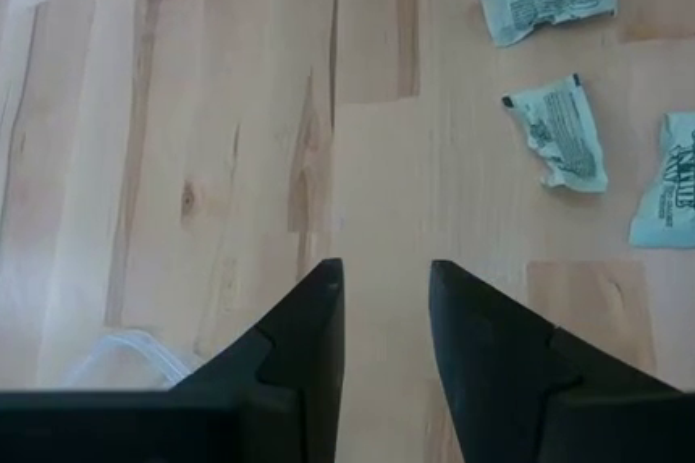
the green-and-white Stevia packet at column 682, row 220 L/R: right
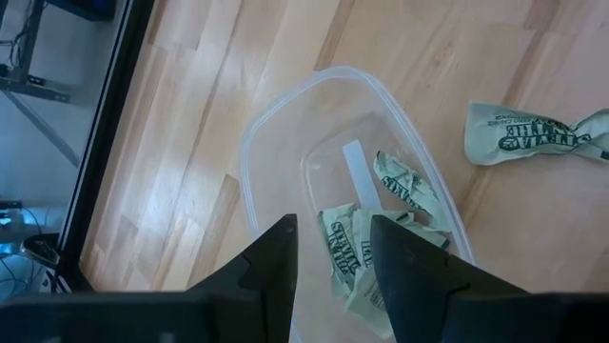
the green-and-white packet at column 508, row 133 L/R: right
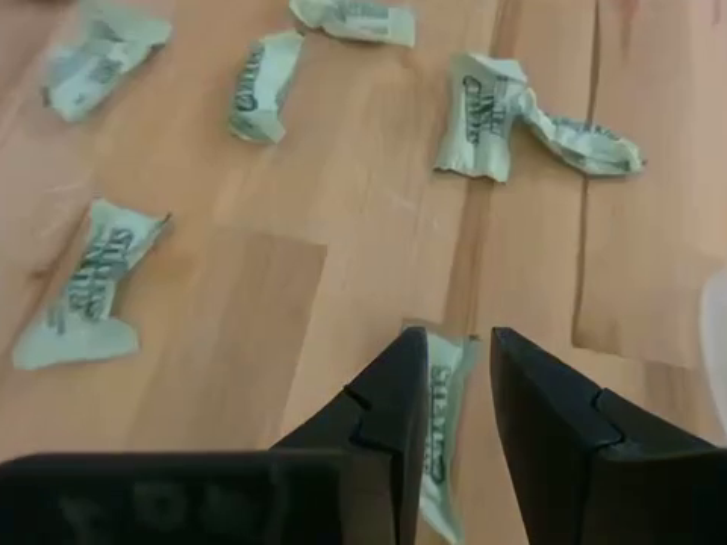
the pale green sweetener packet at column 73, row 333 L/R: left
